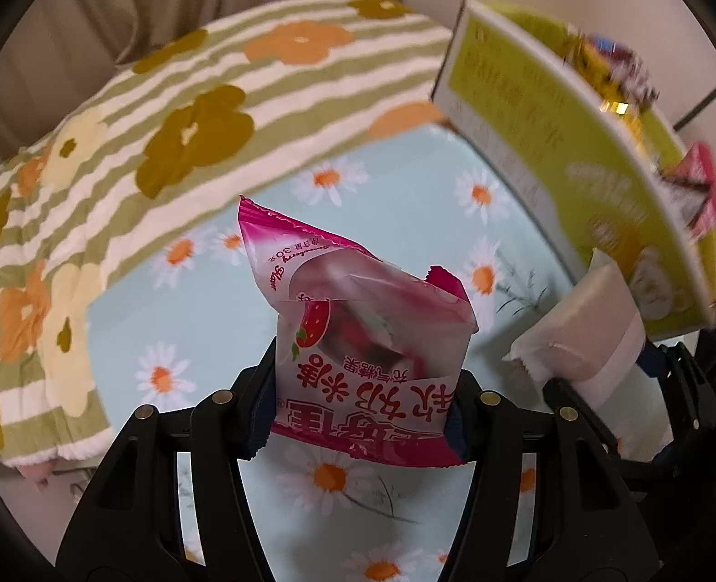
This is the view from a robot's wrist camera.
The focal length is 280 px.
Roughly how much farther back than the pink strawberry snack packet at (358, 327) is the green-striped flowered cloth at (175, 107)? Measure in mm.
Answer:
Roughly 358mm.
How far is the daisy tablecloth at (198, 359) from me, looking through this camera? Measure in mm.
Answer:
Roughly 169mm.
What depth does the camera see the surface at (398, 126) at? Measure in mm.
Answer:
Roughly 455mm.
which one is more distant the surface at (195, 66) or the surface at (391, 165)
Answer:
The surface at (195, 66).
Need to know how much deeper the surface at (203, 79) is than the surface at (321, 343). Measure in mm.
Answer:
Roughly 381mm.
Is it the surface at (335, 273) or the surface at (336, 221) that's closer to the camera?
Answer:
The surface at (335, 273).
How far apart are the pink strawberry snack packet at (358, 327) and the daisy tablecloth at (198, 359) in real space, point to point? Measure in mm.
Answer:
Roughly 144mm.
